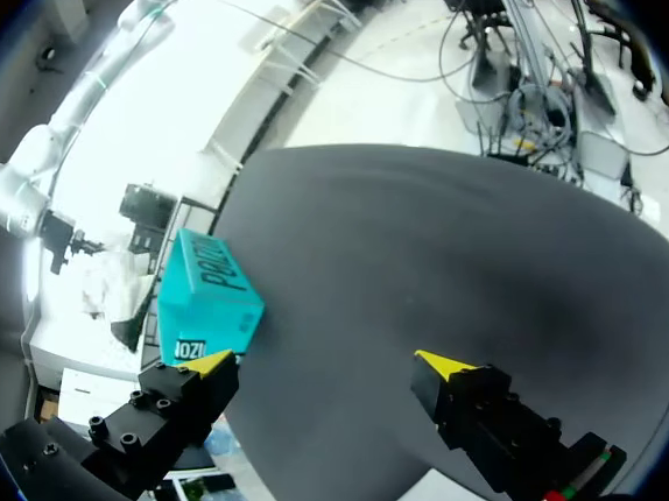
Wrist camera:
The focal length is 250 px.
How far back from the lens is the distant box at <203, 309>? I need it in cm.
Roughly 38.8 centimeters
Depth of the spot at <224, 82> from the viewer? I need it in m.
Roughly 2.278 meters
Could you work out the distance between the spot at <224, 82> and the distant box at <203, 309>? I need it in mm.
Roughly 3093 millimeters
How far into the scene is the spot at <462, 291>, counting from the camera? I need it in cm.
Roughly 24.7 centimeters
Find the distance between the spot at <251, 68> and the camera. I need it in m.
Roughly 2.096 meters
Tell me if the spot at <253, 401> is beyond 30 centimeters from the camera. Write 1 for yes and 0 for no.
1
